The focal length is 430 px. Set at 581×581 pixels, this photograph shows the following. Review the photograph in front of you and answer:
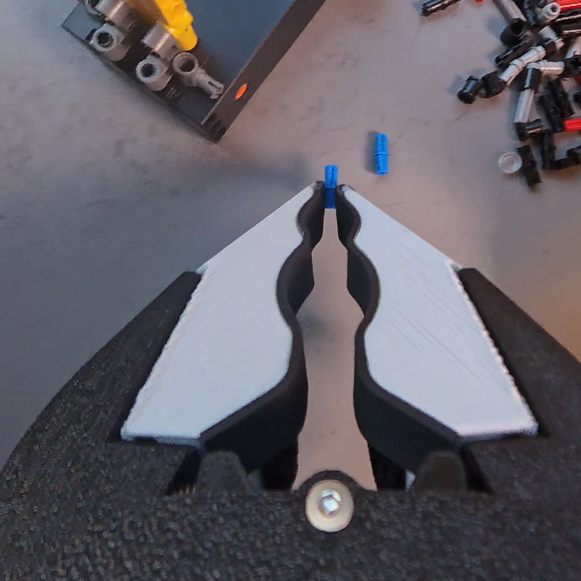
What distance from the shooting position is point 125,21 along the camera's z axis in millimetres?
125

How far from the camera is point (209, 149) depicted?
16.3cm

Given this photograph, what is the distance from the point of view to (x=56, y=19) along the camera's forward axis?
0.160 metres

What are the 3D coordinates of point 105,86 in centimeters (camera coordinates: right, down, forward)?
(-7.0, -8.0, 16.2)

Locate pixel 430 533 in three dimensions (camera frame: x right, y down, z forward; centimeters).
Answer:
(1.7, 2.7, 5.2)

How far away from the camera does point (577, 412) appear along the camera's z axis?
6.6cm

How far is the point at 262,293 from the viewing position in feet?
0.299

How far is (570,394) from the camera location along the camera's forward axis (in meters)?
0.068

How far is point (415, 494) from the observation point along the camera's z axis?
0.185 ft

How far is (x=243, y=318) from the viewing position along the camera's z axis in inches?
3.41

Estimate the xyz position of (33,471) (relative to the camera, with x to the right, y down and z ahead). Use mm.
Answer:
(-35, 24, 67)

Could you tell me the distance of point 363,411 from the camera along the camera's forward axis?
0.078m
